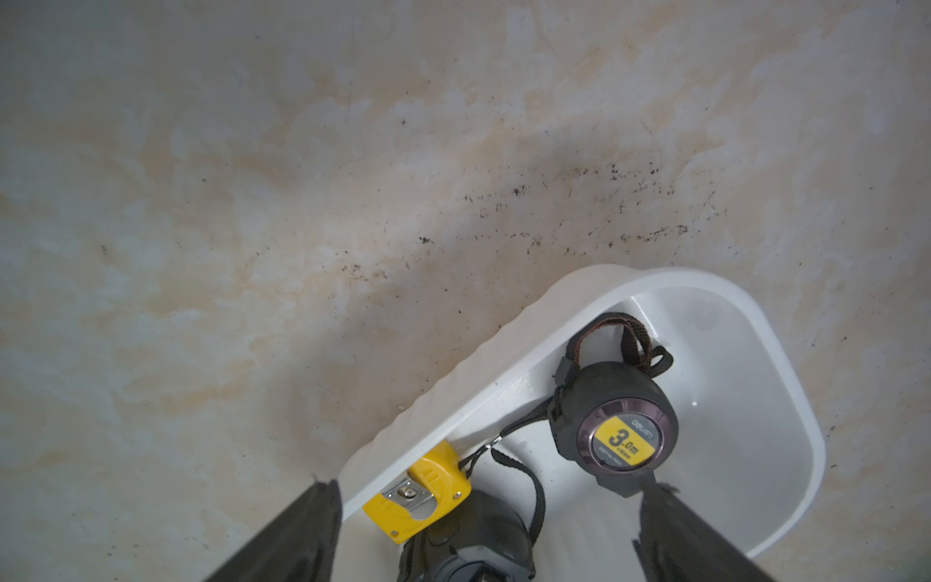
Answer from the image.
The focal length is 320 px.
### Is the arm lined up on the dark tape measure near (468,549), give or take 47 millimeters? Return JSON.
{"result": false}

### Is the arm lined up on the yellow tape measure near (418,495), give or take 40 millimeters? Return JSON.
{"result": false}

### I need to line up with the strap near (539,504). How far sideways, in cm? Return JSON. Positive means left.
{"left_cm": -4.2}

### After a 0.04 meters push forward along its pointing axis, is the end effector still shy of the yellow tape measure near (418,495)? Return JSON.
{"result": true}

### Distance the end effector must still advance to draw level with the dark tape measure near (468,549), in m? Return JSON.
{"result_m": 0.045}

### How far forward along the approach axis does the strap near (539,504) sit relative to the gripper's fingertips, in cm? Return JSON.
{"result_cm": 7.9}

